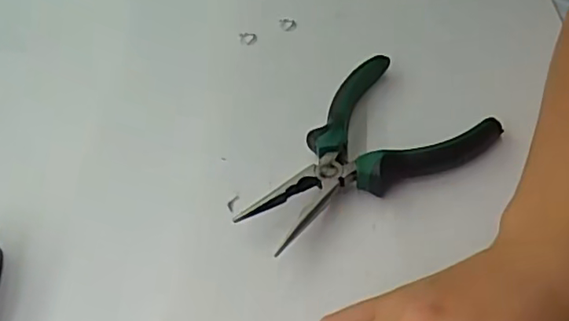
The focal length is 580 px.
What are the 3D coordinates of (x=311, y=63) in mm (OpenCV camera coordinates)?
(22, -78, 465)

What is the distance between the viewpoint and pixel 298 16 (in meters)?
0.61

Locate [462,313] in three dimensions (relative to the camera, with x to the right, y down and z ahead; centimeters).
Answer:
(6.4, 5.5, 20.9)

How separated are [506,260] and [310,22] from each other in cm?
43.5

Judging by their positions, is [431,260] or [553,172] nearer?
[553,172]

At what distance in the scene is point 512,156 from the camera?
0.34 meters

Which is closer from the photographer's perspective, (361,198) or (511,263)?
(511,263)

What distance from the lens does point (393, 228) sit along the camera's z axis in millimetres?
318

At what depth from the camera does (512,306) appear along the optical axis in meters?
0.21

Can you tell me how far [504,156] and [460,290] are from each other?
5.75 inches

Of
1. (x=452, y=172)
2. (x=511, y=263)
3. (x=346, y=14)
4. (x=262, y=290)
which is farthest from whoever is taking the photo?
(x=346, y=14)

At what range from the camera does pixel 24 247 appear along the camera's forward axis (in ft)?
1.07

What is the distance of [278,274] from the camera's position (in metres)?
0.30

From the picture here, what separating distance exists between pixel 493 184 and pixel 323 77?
0.18 m

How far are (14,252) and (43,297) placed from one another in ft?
0.12

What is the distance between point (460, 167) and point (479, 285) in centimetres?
12.6

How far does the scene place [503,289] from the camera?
0.707 ft

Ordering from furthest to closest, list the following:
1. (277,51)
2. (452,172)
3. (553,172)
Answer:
(277,51)
(452,172)
(553,172)

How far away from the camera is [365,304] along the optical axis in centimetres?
25.4

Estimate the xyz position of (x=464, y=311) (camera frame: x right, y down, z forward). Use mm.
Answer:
(65, 54, 210)

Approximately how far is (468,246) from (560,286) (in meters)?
0.10

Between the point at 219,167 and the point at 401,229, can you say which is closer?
the point at 401,229

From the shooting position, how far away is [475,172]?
0.34 m
